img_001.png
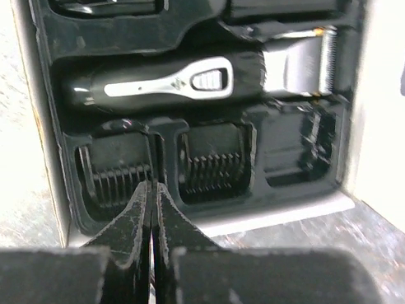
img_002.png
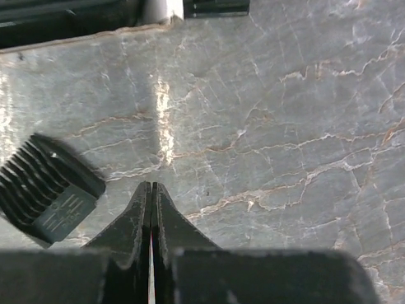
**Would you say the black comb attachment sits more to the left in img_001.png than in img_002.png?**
no

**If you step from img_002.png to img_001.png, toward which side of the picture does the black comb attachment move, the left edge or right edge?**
right edge

